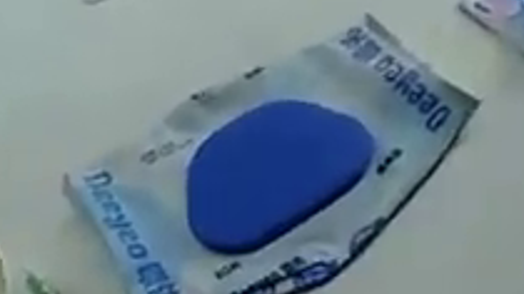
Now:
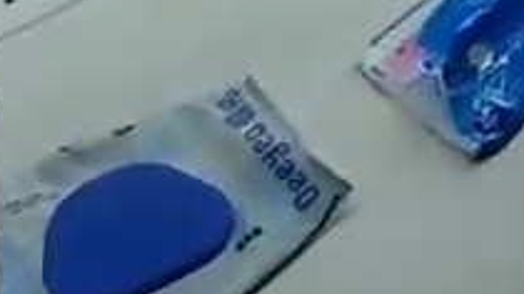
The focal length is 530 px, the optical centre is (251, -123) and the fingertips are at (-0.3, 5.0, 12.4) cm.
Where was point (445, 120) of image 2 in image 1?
out of view
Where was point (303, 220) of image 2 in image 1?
[436, 138]
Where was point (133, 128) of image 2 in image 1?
[262, 70]
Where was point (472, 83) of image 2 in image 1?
out of view
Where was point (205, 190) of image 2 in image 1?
[343, 120]
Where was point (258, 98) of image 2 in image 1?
[381, 34]
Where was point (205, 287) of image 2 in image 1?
[354, 211]
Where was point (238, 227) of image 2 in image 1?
[377, 152]
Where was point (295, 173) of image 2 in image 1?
[427, 96]
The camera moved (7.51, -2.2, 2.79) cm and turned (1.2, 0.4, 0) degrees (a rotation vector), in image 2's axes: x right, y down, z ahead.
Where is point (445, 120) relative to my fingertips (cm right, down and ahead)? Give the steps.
In image 1: out of view, so can't triangulate
Depth ≈ 25.5 cm
Right of the camera ≈ 10.6 cm
Down from the camera ≈ 13.4 cm
Offset = (right, down, depth) - fingertips = (10.6, 13.4, 25.5) - (-0.3, 5.0, 12.4) = (10.9, 8.4, 13.1) cm
If I closed now, would that point be between the fingertips? no
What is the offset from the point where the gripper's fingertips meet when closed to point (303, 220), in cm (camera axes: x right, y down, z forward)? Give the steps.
In image 1: (436, 138)
Lens distortion: too large to triangulate
Depth ≈ 22.5 cm
Right of the camera ≈ 2.6 cm
Down from the camera ≈ 17.3 cm
Offset = (right, down, depth) - fingertips = (2.6, 17.3, 22.5) - (-0.3, 5.0, 12.4) = (2.9, 12.3, 10.1) cm
If I closed now, would that point be between the fingertips? no
